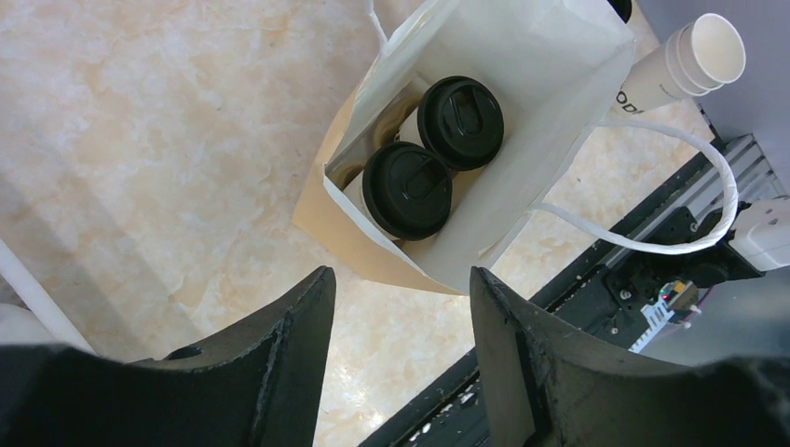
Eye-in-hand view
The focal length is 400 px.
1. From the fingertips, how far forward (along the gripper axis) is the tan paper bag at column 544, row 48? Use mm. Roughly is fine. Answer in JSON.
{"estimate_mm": 228}
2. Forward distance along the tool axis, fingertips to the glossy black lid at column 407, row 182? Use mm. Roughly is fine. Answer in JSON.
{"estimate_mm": 165}
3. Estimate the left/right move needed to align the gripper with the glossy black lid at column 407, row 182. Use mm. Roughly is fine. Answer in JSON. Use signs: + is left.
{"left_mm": -5}
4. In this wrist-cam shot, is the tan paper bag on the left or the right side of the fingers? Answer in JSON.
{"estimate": "right"}
